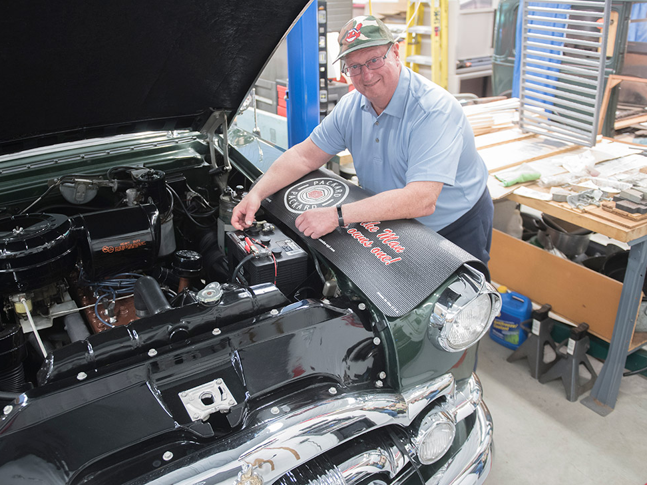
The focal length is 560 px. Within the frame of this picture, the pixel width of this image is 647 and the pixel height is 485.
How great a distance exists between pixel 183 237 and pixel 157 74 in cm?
61

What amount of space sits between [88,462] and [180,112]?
1.25 metres

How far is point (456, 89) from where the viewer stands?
6214mm

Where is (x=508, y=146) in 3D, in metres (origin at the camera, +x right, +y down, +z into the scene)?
(1.01, -0.53, 3.16)

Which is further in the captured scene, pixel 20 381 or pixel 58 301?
pixel 58 301

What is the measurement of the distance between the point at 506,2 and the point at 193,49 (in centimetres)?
509

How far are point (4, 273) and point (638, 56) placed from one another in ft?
19.5

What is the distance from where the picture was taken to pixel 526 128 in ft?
10.9

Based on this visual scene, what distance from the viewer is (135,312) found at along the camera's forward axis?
1628 millimetres

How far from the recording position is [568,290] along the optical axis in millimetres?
2613

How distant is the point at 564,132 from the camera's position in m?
3.11

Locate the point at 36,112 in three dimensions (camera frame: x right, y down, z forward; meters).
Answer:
(-0.84, -0.38, 1.58)

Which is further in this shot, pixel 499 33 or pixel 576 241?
pixel 499 33

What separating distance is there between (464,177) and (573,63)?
1310 mm

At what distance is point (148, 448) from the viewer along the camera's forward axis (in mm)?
1170

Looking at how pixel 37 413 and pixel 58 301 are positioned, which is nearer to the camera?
pixel 37 413

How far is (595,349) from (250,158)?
1.79 metres

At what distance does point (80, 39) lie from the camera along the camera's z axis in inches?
54.2

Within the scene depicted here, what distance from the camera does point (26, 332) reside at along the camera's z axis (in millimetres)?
1475

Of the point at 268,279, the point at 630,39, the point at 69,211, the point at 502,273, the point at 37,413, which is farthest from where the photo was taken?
the point at 630,39

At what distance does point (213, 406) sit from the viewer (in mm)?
1219

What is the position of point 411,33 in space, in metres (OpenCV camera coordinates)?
(0.95, -2.26, 6.16)

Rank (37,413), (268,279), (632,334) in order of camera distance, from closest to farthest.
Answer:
(37,413)
(268,279)
(632,334)
